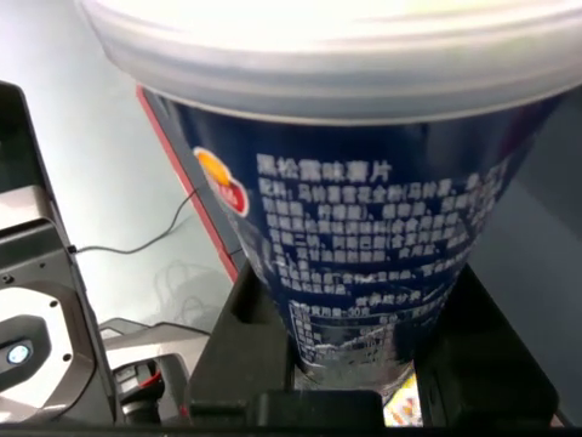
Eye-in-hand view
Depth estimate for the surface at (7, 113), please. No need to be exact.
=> around 20 in
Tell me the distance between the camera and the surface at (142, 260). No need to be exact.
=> around 45 in
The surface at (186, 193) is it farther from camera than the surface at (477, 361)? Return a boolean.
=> true
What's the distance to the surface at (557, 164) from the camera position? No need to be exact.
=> around 14 in
